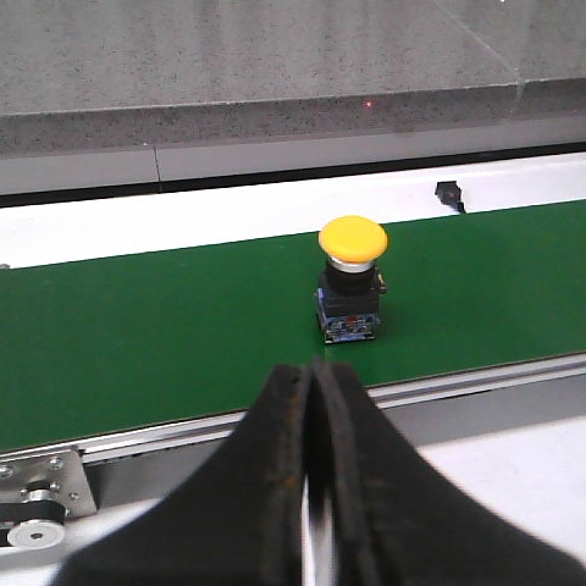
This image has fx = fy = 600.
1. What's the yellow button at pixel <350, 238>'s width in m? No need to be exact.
Approximately 0.04 metres
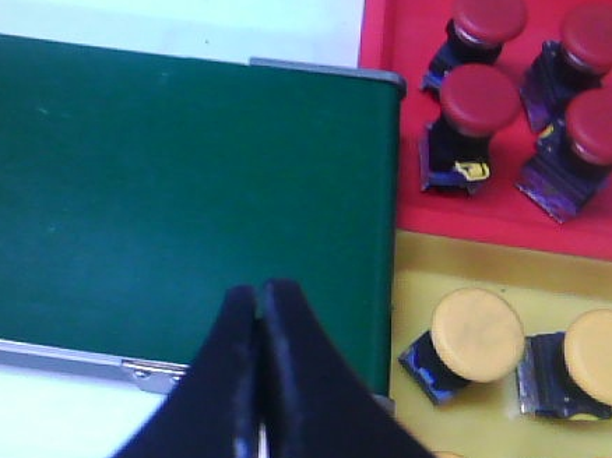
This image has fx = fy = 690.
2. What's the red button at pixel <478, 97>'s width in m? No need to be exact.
Approximately 0.04 metres
